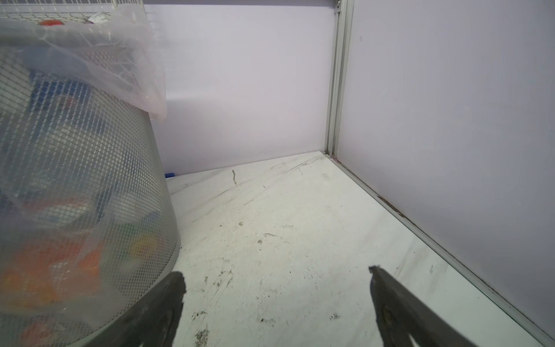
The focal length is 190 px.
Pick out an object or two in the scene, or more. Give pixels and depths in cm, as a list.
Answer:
- bin (90, 180): 17.2 cm

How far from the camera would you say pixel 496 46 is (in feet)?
0.830

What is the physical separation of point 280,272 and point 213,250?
116mm

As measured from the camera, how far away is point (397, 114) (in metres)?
0.406

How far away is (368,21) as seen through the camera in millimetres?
439

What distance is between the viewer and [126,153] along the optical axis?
0.197 metres

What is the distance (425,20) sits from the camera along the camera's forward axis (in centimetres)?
32.7

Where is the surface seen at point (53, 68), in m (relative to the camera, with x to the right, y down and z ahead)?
(-0.144, -0.060, 0.127)

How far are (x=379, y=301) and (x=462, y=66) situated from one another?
0.368 metres

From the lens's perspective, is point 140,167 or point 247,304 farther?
point 247,304

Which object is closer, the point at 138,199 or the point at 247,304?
the point at 138,199

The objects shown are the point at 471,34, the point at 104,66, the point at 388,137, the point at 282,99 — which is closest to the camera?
the point at 104,66

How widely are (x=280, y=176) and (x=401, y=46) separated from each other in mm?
354

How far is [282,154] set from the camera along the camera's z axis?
0.634m

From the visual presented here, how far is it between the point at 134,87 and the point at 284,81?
1.353 feet

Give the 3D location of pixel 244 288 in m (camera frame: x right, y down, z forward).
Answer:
(-0.040, 0.154, 0.266)

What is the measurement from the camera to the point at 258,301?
0.828 ft

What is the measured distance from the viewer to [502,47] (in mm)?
248
